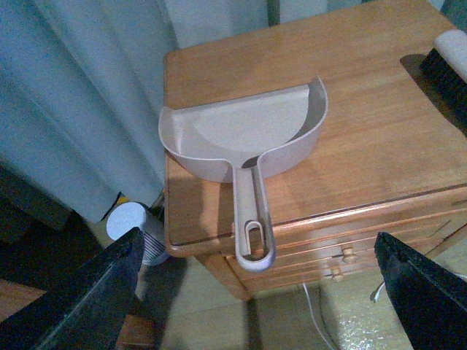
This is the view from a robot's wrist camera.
Measure how far the dustpan @ column 245, row 135 is from the gripper's fingertips.
=> 323 mm.
